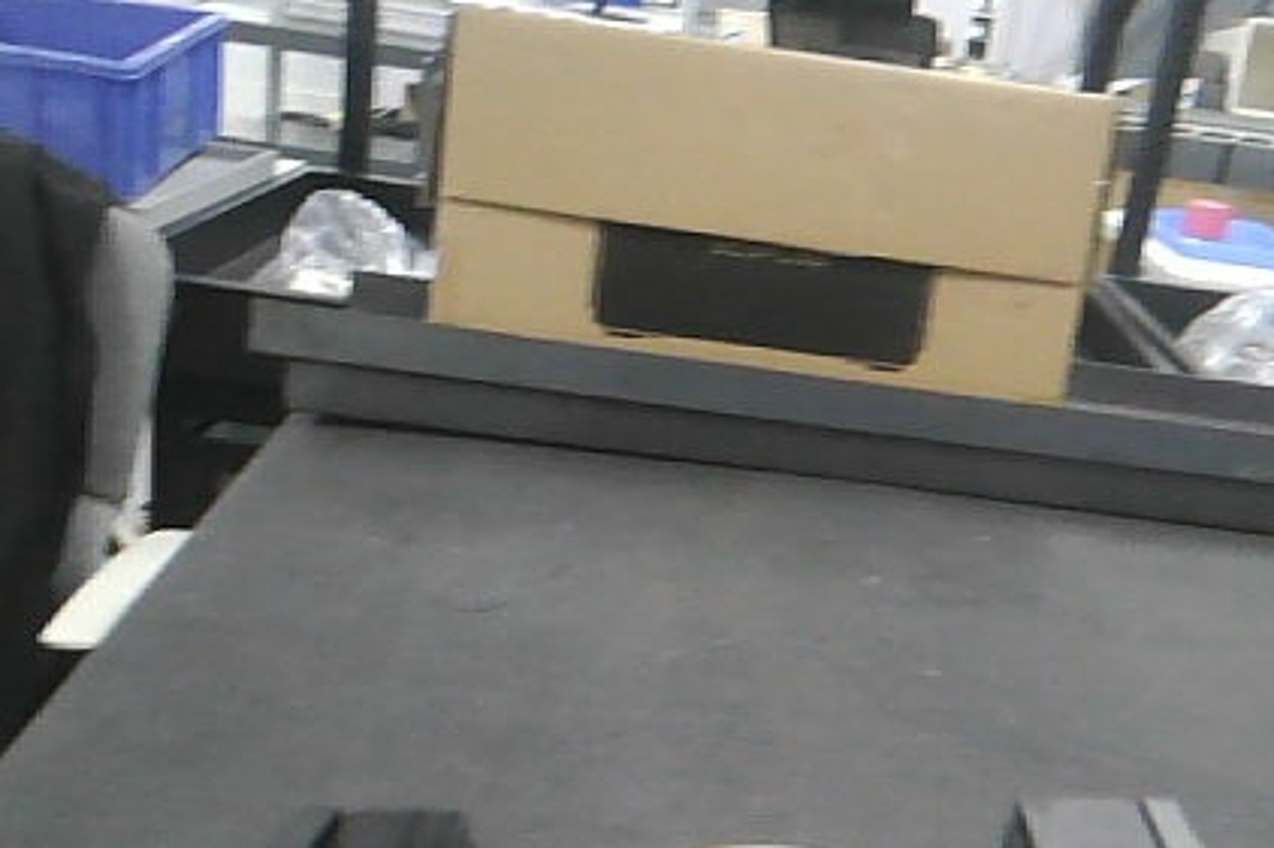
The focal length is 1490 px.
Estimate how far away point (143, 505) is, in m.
1.448
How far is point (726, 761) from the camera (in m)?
0.701
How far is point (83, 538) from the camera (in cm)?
119.4
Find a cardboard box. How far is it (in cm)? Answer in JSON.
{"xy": [650, 191], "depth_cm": 100.4}
